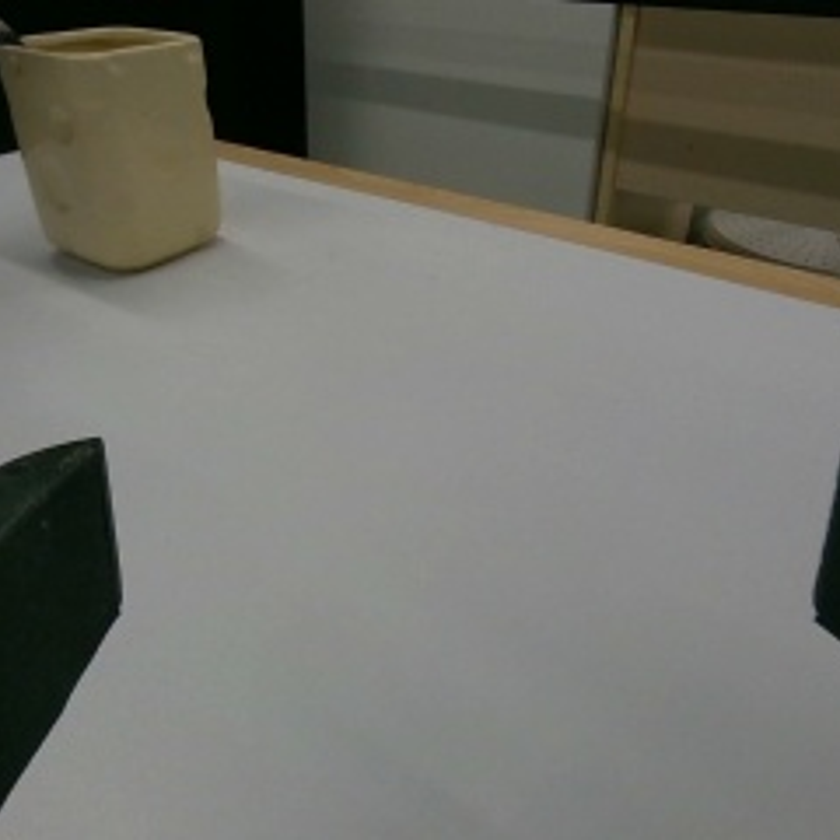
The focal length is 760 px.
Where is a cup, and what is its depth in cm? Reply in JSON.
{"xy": [113, 127], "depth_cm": 36.5}
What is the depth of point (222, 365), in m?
0.33
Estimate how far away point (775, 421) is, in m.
0.29
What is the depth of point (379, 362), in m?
0.33
